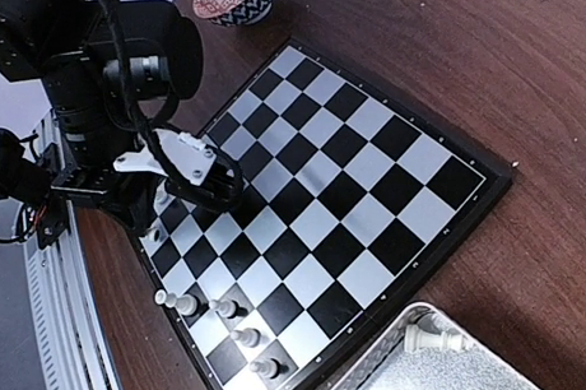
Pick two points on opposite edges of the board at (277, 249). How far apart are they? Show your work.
Actual size ≈ 27.9 cm
Edge pixels: (189, 351), (406, 101)
Apparent size = √((406 - 189)² + (351 - 101)²) = 331 px
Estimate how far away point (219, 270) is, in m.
0.368
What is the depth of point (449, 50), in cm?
35.7
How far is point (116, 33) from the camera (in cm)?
22.9
